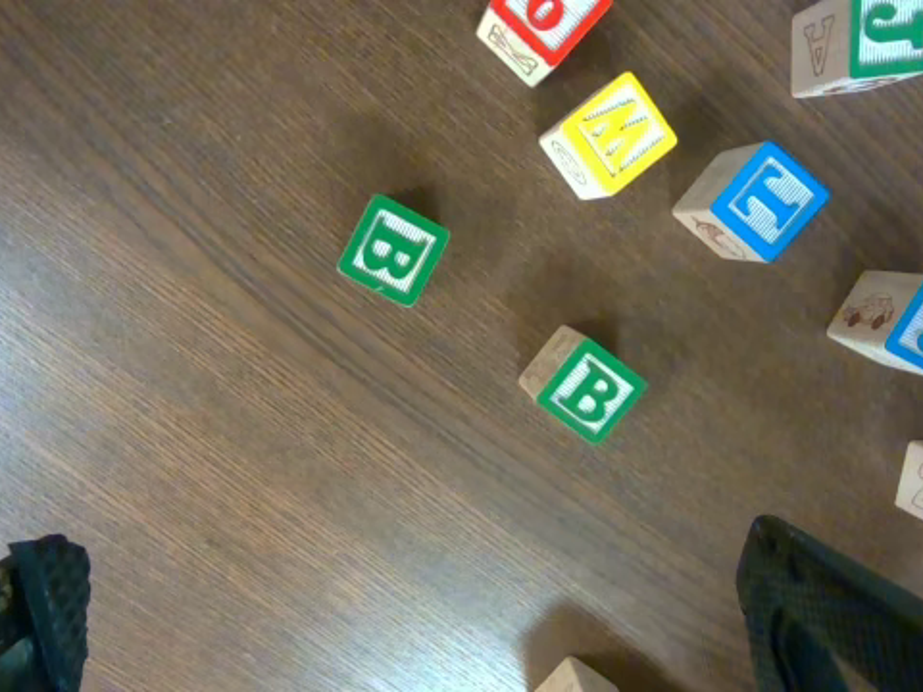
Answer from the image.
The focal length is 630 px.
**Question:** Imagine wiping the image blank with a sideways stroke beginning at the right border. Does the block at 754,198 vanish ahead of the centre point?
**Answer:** yes

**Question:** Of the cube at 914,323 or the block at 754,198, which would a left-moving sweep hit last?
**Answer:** the block

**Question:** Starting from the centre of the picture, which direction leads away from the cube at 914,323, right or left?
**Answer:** left

